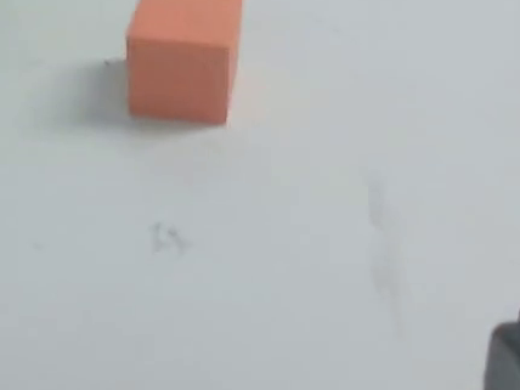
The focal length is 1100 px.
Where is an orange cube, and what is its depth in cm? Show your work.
Pixel: (185, 28)
Endpoints: (126, 46), (235, 57)
Apparent size = √((235 − 126)² + (57 − 46)²) = 110 px
True size ≈ 3.5 cm
Distance = focal length × true size / apparent size = 1100 × 3.5 / 110 = 35.0 cm
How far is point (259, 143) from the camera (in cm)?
35.8
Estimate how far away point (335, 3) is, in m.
0.413
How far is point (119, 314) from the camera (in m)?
0.310
